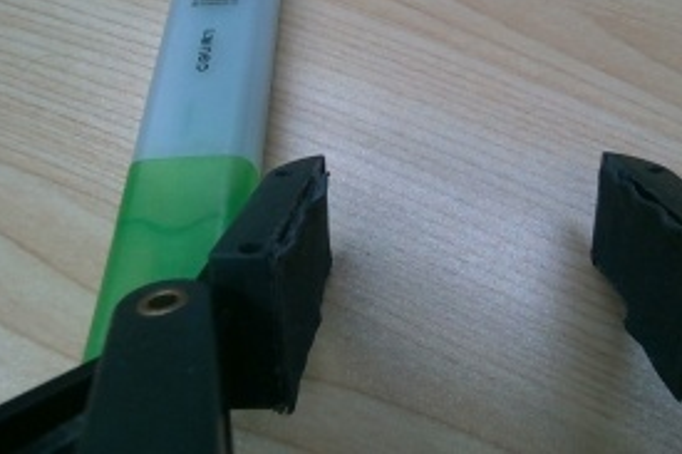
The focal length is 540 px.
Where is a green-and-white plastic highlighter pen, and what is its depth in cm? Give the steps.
Location: (192, 182)
Edge pixels: (142, 129), (262, 159)
Size in the image = √((262 − 142)² + (159 − 129)²) = 124 px
Actual size ≈ 2.5 cm
Distance = focal length × actual size / size in the image = 540 × 2.5 / 124 = 10.9 cm
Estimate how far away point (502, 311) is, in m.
0.10
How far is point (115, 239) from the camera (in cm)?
9.9
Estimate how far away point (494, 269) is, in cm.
10.9
